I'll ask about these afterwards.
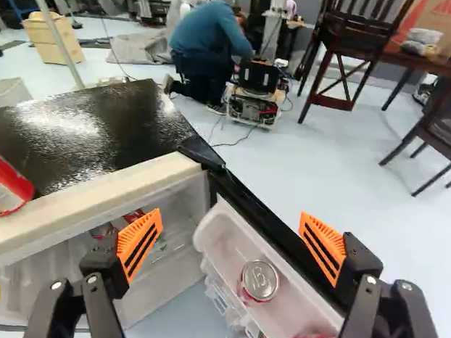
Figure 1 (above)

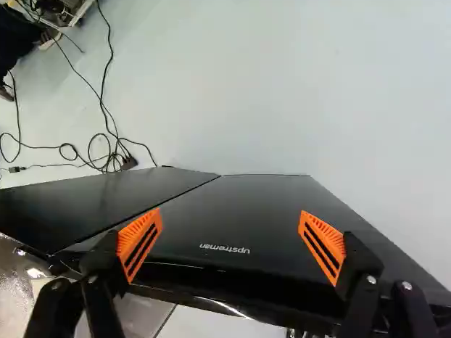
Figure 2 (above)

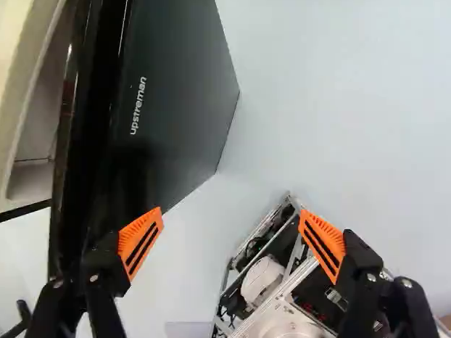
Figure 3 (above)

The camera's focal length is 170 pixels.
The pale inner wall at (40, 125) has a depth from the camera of 29 cm.
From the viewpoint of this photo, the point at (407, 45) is 75 cm away.
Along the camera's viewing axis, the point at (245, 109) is 90 cm out.
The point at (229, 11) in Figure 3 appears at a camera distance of 87 cm.
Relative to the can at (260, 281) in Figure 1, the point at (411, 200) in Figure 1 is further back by 99 cm.
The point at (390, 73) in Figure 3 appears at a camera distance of 77 cm.
